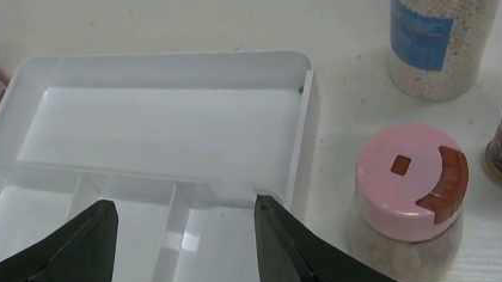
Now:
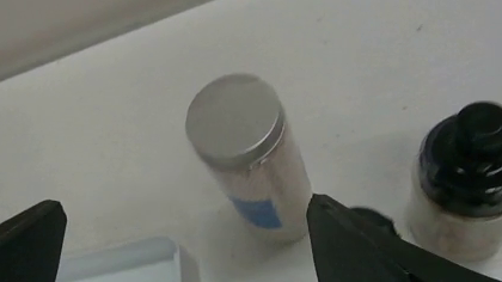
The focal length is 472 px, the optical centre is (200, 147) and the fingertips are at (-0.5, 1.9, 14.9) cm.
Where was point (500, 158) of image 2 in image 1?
out of view
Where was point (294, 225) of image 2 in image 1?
[454, 75]
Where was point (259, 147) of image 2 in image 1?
out of view
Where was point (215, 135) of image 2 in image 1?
out of view
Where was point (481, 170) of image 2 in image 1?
out of view
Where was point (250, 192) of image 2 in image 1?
out of view
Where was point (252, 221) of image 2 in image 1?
[407, 57]
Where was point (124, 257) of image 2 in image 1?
[245, 75]
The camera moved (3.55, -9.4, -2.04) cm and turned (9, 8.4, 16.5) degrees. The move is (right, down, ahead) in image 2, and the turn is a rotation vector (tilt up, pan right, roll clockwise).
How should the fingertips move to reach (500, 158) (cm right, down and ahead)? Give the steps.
Match in image 1: out of view, so can't triangulate
Estimated depth ≈ 24.0 cm
Right of the camera ≈ 15.5 cm
Down from the camera ≈ 0.6 cm
From the fingertips = (right, down, depth) − fingertips = (15.5, 0.6, 24.0) − (-0.5, 1.9, 14.9) = (16.0, -1.3, 9.1) cm
Would the fingertips close on that exact spot? no
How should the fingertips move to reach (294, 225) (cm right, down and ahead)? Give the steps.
Match in image 1: (454, 75)
Lens distortion: small
Corrected for the turn = (454, 75) rotated by (-9, -8.4, -16.5) degrees = (350, 97)
Disparity in y = 97 − 225 = -128 px
Pixels from centre = 97 − 147 = -50 px
Depth = (focal length × move down − pixels from centre × move ahead) / disparity = (472 × (-9.4) − (-50) × (-2.04)) / (-128) = (-4436.8 − 102) / (-128) = -4538.8 / (-128) = 35.5 cm
Right of the camera = (x − centre x) × depth / focal length = (294 − 200) × 35.5 / 472 = 7.1 cm
Down from the camera = (y − centre y) × depth / focal length = (225 − 147) × 35.5 / 472 = 5.9 cm
From the fingertips = (right, down, depth) − fingertips = (7.1, 5.9, 35.5) − (-0.5, 1.9, 14.9) = (7.6, 4.0, 20.6) cm
Would the fingertips close on that exact spot? no
